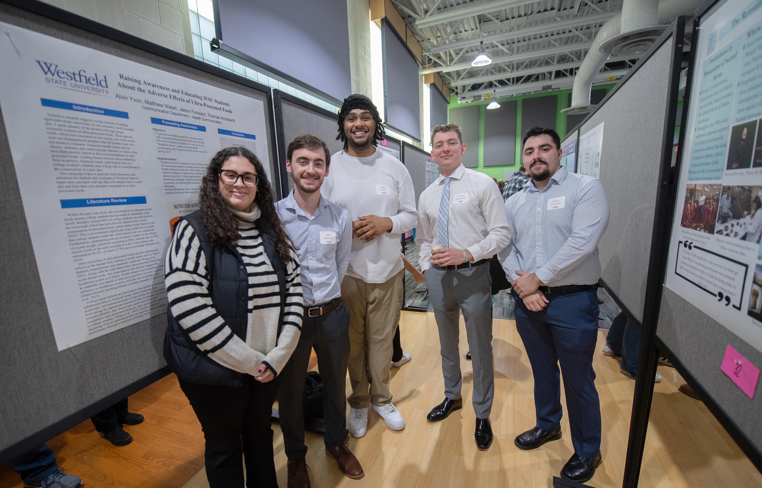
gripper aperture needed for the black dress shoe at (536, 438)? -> About 0.11 m.
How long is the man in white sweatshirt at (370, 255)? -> About 1.80 m.
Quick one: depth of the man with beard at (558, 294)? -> About 1.79 m.
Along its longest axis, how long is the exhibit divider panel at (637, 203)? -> About 2.06 m.
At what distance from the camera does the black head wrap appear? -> About 1.97 m.
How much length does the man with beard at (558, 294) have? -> About 1.68 m.
